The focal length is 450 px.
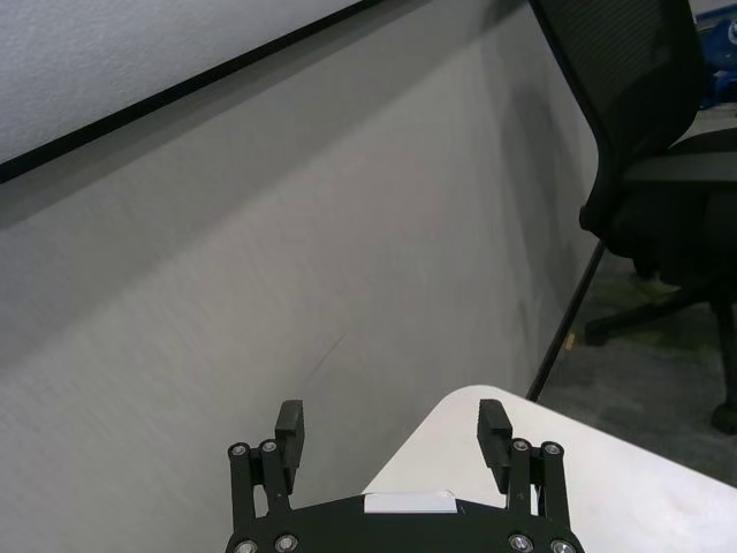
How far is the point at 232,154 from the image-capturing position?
478 mm

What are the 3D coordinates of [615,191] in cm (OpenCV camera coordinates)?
(51.6, -18.3, 91.7)

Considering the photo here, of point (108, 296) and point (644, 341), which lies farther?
point (644, 341)

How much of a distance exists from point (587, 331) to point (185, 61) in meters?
1.240

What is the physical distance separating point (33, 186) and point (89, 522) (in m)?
0.382

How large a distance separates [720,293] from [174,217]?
4.231 feet

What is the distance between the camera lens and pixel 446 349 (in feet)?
2.801

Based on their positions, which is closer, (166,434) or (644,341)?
(166,434)

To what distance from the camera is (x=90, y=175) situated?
450 millimetres

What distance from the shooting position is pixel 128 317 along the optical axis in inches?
20.46

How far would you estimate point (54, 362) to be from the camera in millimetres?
484

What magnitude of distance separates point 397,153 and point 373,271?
7.29 inches

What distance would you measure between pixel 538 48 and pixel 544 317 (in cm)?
66.2

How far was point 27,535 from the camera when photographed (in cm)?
48.7

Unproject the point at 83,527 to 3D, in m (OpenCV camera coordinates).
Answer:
(-0.323, 0.284, 0.517)

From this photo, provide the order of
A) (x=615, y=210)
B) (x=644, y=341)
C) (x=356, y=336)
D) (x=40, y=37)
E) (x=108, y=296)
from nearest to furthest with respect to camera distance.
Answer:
(x=40, y=37)
(x=108, y=296)
(x=356, y=336)
(x=615, y=210)
(x=644, y=341)

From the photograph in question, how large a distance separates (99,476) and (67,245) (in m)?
0.270

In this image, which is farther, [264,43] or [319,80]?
[319,80]

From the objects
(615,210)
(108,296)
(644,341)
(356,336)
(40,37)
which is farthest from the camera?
(644,341)

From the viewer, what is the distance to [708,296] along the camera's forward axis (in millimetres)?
1155

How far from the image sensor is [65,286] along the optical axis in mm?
485

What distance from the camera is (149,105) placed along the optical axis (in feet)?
1.371

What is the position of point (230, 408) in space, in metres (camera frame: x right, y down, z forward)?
(-0.179, 0.172, 0.609)
